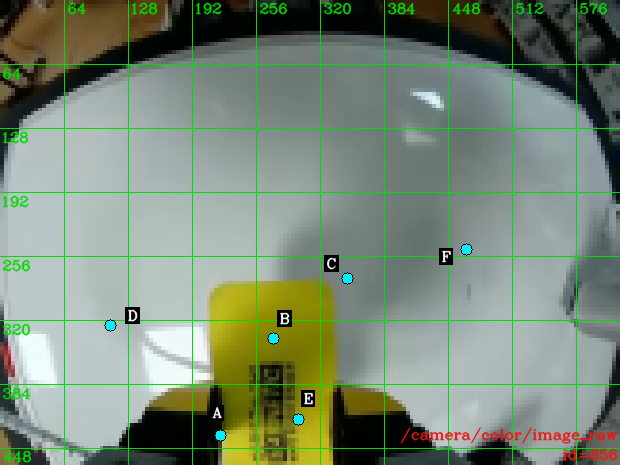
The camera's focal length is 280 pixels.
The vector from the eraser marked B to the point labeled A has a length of 42 mm.
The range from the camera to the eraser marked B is 93 mm.
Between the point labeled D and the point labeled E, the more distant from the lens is the point labeled D.
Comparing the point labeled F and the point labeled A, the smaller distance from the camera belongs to the point labeled A.
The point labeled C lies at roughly 188 mm from the camera.
